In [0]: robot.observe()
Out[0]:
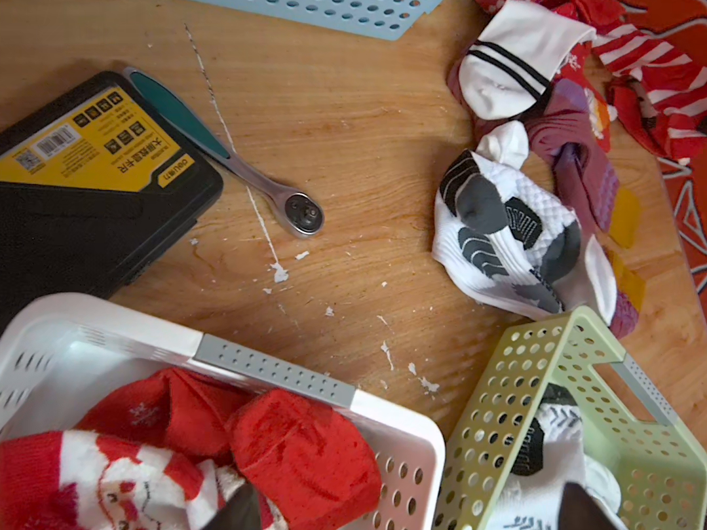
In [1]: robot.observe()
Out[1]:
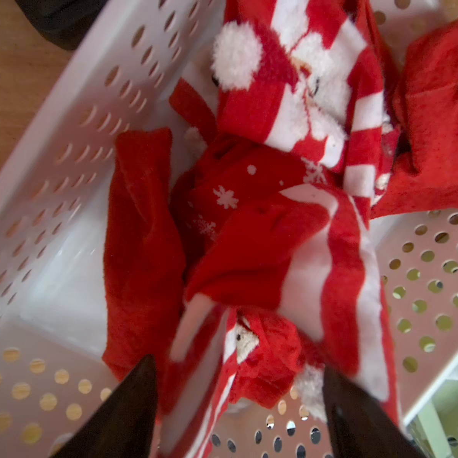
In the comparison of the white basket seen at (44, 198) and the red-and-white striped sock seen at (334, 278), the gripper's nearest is the red-and-white striped sock.
